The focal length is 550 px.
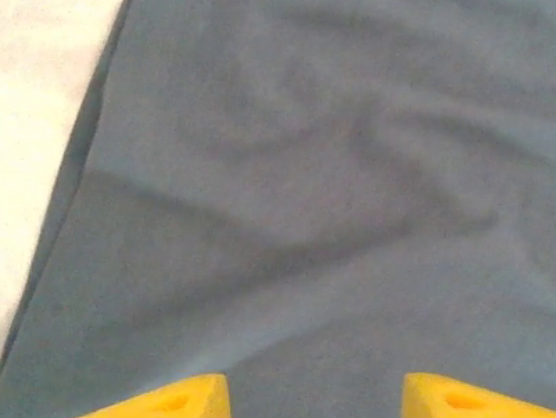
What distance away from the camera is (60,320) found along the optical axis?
0.645 ft

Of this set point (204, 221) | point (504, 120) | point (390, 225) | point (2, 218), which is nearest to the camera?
point (2, 218)

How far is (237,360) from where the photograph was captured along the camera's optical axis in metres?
0.214

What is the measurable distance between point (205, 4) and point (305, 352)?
0.484 feet

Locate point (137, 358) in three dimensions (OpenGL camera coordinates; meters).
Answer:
(-0.051, -0.055, -0.203)

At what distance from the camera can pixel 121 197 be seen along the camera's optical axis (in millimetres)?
206

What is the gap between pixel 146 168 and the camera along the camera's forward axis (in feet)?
0.689

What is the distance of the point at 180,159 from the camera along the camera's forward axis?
215 millimetres

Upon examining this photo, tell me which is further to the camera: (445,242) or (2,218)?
(445,242)

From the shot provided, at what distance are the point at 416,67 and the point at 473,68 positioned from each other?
0.108 feet

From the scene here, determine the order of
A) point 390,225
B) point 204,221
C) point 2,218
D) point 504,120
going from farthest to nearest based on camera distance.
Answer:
point 504,120, point 390,225, point 204,221, point 2,218

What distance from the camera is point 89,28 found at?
8.20 inches

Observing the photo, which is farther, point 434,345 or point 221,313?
point 434,345

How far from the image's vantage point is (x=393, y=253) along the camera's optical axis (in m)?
0.239

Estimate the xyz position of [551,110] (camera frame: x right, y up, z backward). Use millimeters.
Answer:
(143, 52, -275)

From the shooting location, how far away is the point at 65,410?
0.638 ft

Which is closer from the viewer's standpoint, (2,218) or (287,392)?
(2,218)

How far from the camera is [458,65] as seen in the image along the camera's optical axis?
0.851 feet

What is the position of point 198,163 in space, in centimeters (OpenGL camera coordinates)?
(-3.1, 1.8, -21.7)

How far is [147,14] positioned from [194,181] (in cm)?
6.8

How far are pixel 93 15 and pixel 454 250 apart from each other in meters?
0.182

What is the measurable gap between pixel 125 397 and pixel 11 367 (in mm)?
40

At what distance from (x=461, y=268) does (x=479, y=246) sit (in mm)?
15
